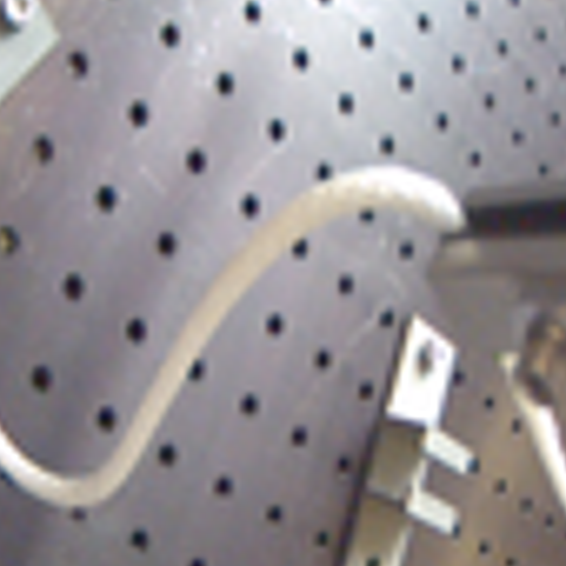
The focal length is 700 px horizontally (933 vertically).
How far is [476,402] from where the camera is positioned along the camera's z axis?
12.75 inches

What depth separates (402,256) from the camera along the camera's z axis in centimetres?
30.5

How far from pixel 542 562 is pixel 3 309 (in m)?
0.295

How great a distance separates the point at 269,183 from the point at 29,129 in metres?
0.091

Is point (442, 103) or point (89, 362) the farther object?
point (442, 103)

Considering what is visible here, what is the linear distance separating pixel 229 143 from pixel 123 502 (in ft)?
0.338

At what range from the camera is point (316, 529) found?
27.5cm

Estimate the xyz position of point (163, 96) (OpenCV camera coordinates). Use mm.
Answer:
(-42, -48, 237)

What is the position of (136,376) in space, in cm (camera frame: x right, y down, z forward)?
(-5.0, 2.4, 23.4)

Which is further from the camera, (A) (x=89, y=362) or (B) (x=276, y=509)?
(B) (x=276, y=509)

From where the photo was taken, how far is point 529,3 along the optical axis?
344 millimetres

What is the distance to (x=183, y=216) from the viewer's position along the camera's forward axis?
242 mm

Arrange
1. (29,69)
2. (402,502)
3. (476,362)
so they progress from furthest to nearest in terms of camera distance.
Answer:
(476,362)
(402,502)
(29,69)

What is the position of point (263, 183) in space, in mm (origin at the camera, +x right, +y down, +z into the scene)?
(-7, -28, 259)

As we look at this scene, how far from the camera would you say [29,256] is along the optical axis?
214mm

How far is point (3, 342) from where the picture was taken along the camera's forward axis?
209mm

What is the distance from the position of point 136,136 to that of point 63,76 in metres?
0.030

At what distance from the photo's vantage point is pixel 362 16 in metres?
0.283

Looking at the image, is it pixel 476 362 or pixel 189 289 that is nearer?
pixel 189 289

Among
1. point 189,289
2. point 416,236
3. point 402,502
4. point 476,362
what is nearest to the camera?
point 189,289

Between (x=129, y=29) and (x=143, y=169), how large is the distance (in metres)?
0.037

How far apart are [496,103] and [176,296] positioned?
0.180 metres

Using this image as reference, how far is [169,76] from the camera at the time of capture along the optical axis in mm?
238
